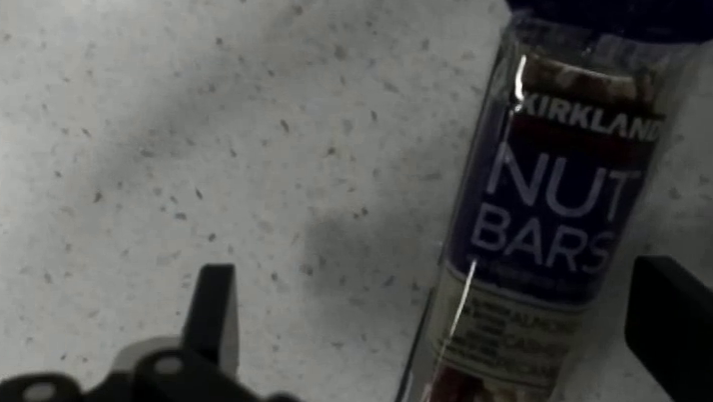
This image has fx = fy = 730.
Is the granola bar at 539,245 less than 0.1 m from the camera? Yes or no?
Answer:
No.
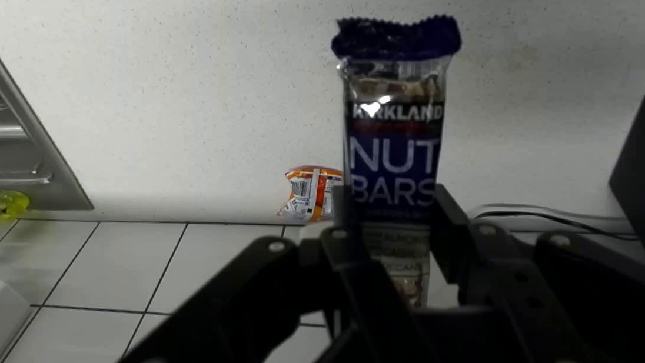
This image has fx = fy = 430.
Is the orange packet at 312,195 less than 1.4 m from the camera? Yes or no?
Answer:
Yes.
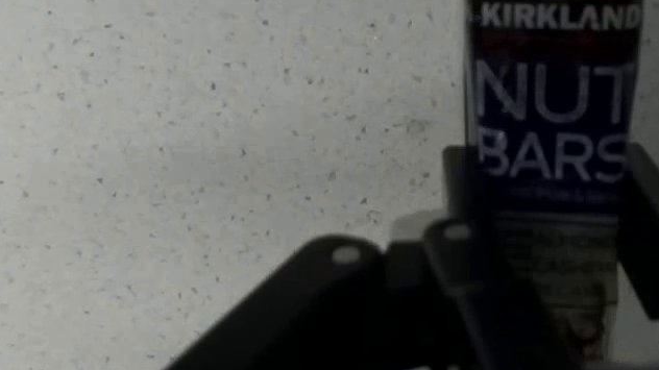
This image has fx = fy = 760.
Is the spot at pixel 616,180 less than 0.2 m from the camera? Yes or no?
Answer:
Yes.
